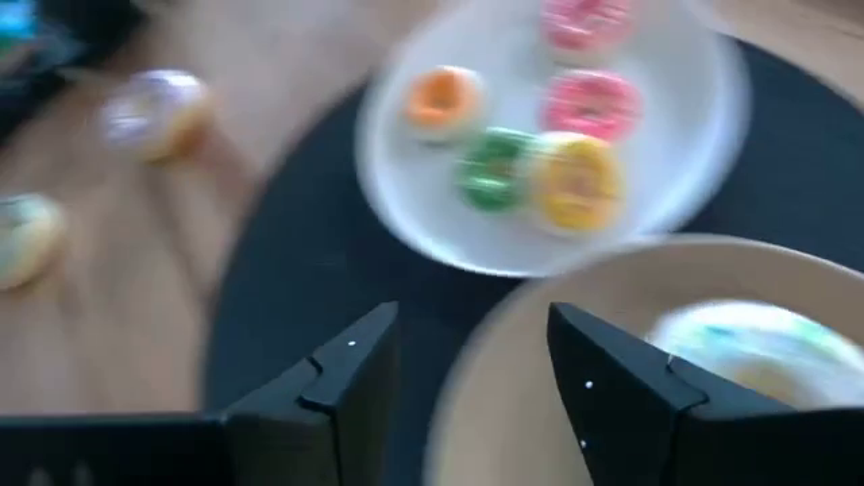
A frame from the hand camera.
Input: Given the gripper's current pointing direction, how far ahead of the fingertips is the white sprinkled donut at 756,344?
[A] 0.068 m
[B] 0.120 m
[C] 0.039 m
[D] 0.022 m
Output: C
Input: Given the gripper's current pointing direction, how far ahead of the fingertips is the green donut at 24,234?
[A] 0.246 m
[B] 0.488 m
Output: A
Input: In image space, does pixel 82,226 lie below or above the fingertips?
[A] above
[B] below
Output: A
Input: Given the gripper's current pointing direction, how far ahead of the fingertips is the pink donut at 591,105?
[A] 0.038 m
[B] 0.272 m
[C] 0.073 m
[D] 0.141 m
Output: D
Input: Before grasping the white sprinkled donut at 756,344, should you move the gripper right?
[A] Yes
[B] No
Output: A
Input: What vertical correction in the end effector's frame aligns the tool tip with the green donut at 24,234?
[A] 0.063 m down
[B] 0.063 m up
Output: A
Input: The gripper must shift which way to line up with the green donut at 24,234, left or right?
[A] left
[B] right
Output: A
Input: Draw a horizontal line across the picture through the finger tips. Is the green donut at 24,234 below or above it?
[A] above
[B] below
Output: A
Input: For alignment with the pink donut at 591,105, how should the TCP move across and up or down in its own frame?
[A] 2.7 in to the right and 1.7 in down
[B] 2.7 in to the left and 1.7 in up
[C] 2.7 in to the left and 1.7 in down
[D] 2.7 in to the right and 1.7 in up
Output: D
